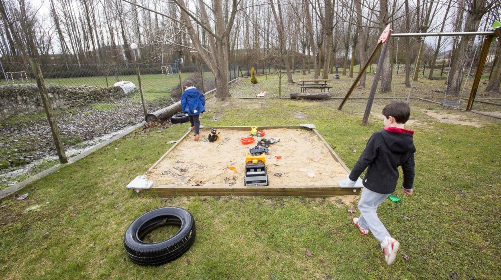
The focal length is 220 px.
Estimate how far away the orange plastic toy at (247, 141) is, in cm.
517.6
